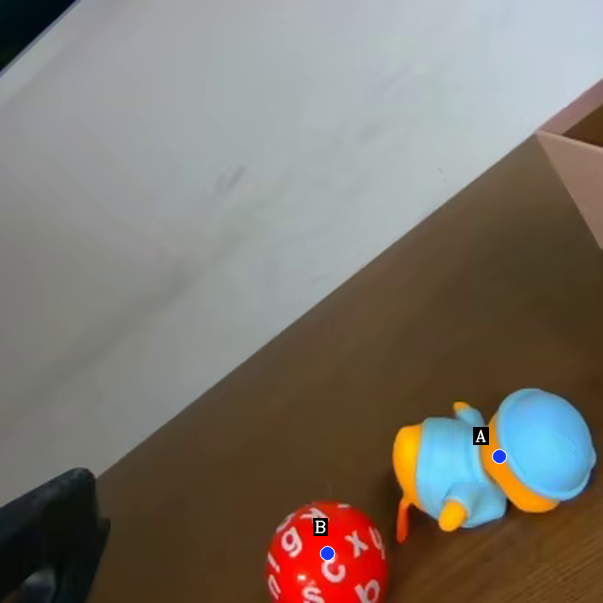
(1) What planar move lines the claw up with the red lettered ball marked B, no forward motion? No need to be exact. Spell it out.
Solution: nineteen millimetres left and one hundred fifty-four millimetres down
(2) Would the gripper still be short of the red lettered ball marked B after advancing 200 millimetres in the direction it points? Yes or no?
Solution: no
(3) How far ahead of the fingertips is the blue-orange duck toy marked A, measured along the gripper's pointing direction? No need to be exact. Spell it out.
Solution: one hundred thirty-one millimetres
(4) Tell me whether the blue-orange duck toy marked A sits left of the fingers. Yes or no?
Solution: no
